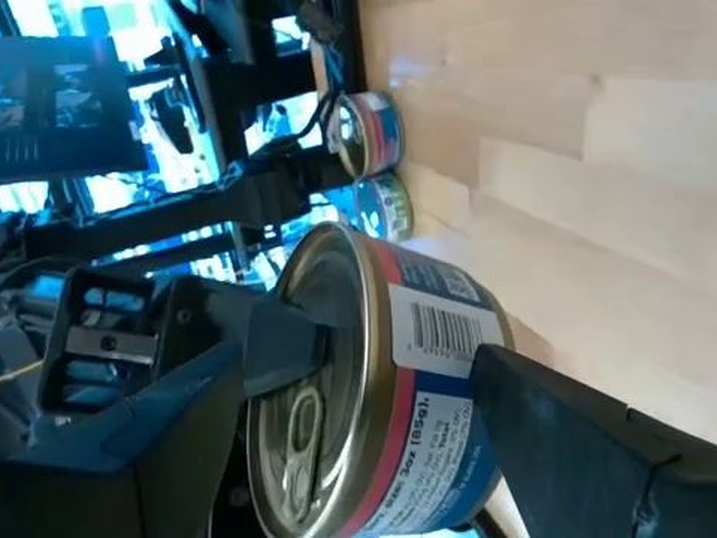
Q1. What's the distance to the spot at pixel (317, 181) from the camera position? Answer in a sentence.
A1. From the lens, the spot at pixel (317, 181) is about 0.551 metres away.

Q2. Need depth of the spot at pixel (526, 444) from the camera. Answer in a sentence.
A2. The depth of the spot at pixel (526, 444) is 0.083 metres.

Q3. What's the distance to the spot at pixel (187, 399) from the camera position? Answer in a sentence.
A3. The depth of the spot at pixel (187, 399) is 0.072 metres.

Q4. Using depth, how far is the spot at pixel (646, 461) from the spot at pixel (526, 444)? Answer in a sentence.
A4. Taking depth into account, the spot at pixel (646, 461) and the spot at pixel (526, 444) are 0.026 metres apart.

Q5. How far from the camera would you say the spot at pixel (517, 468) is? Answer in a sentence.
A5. Measured from the camera, the spot at pixel (517, 468) is 0.087 metres away.

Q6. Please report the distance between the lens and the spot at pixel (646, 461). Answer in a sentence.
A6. The spot at pixel (646, 461) is at a depth of 0.059 metres.

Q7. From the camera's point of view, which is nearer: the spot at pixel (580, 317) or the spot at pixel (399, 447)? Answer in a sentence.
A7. Of the spot at pixel (399, 447) and the spot at pixel (580, 317), the one nearer the lens is the spot at pixel (399, 447).

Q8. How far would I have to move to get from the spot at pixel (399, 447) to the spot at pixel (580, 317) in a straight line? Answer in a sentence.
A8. A string stretched from the spot at pixel (399, 447) to the spot at pixel (580, 317) would measure 0.263 metres.

